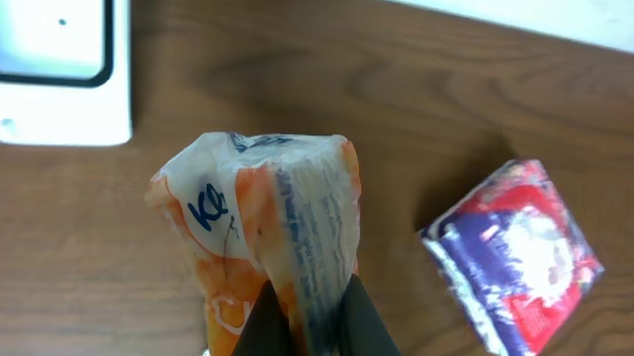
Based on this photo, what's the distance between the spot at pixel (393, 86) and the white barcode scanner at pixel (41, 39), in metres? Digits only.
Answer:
0.288
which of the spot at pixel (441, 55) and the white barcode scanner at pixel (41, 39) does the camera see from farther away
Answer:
spot at pixel (441, 55)
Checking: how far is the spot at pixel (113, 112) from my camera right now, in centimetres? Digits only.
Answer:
24.8
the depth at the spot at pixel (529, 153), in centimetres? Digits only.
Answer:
44.9
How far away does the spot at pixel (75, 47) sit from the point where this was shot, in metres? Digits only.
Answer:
0.234
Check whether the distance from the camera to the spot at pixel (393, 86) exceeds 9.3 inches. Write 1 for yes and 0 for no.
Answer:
1
